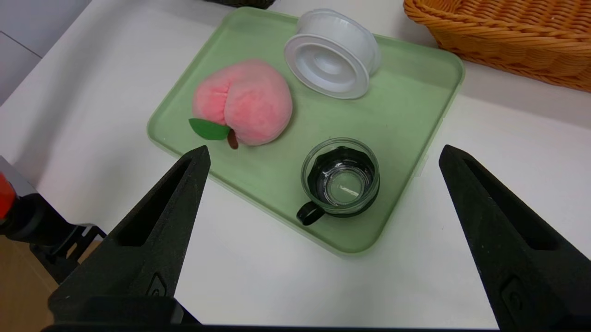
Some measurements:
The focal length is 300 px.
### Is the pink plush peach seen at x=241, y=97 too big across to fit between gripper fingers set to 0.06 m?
yep

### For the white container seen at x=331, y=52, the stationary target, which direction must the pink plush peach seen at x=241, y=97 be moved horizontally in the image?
right

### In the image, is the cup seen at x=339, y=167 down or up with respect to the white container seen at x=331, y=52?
down

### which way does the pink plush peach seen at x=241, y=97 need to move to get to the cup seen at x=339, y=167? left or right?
right

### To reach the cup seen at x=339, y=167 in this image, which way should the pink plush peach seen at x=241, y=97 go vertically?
down

